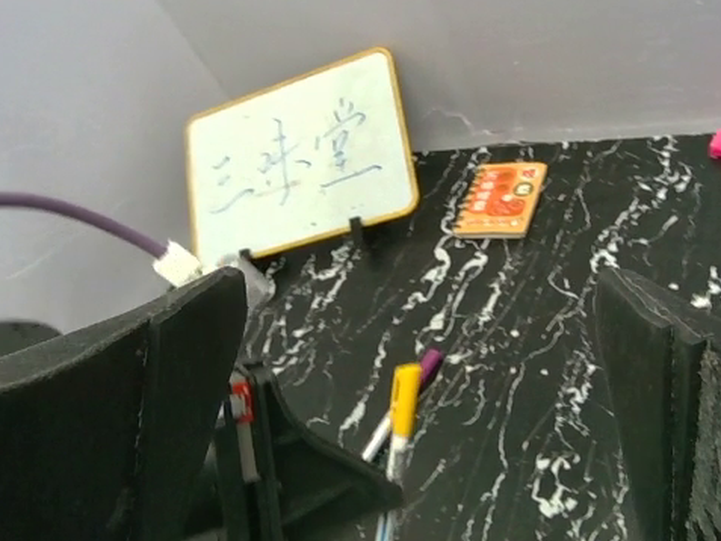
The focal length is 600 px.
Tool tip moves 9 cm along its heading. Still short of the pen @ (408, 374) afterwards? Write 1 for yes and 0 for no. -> 0
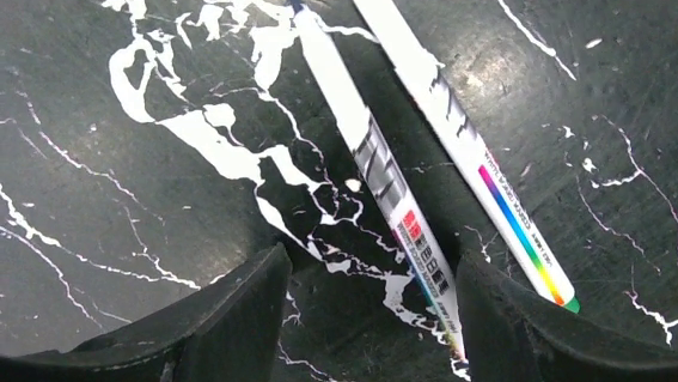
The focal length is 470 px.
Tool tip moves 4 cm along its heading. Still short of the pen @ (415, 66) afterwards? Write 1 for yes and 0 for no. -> 0
